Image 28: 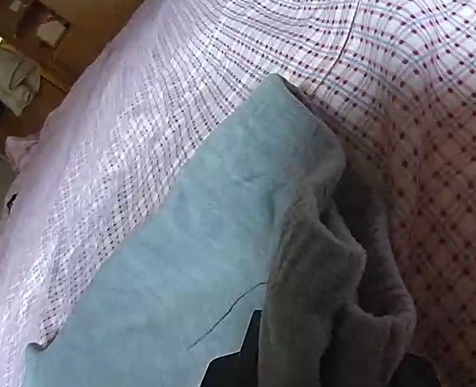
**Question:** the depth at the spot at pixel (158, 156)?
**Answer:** Roughly 264 millimetres.

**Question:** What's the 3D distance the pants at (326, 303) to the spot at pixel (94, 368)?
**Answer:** Roughly 163 millimetres.

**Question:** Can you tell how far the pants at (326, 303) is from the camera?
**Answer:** Roughly 87 millimetres.

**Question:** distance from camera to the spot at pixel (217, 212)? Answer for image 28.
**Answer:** Roughly 163 millimetres.

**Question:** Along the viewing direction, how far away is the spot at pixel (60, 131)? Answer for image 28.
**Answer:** Roughly 949 millimetres.

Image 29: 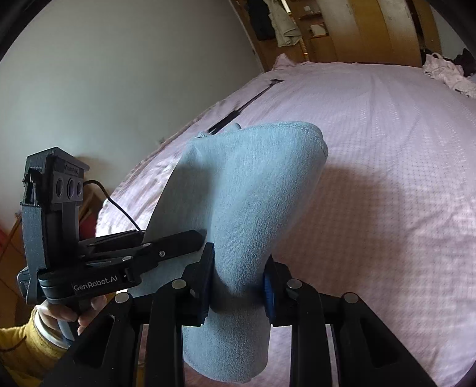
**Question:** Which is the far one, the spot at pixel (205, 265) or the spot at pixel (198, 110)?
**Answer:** The spot at pixel (198, 110).

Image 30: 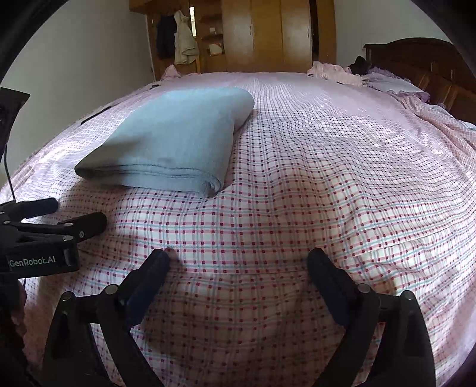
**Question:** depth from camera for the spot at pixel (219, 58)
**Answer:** Roughly 2035 millimetres.

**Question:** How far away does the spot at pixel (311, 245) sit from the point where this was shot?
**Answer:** Roughly 116 millimetres.

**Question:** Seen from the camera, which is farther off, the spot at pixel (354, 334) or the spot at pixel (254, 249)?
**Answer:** The spot at pixel (254, 249).

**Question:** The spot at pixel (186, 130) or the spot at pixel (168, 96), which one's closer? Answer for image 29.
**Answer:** The spot at pixel (186, 130).

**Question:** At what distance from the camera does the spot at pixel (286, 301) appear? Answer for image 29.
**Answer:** Roughly 66 millimetres.

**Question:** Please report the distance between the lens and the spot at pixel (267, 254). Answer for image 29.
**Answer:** Roughly 92 millimetres.

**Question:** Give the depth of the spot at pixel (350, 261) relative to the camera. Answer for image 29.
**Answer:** Roughly 188 millimetres.

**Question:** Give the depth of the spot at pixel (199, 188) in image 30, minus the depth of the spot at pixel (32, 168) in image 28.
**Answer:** -988 millimetres.

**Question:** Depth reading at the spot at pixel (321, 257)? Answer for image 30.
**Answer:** Roughly 96 millimetres.

